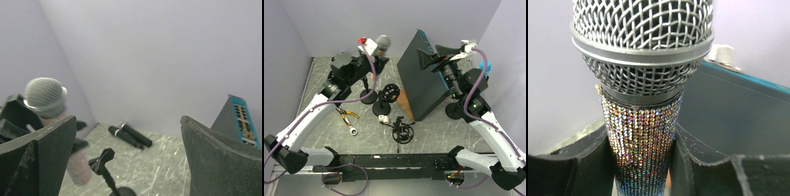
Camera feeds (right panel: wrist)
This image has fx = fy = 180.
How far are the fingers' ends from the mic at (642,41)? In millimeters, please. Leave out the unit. 100
